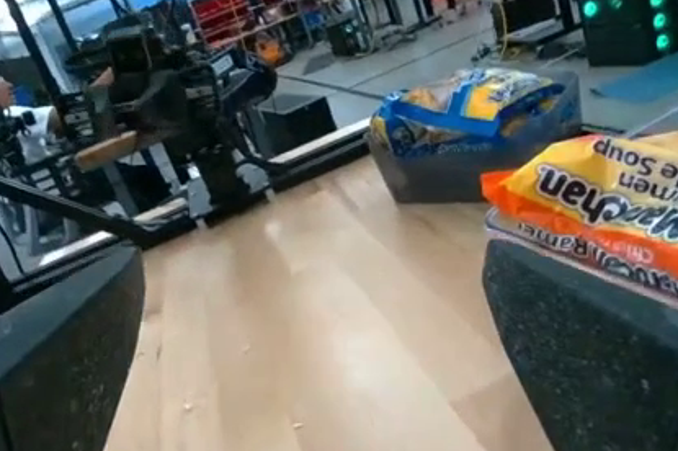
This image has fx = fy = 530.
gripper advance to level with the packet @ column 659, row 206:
0.095 metres.
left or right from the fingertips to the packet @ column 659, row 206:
Right.
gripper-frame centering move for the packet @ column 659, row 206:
Right by 0.145 metres; down by 0.025 metres.
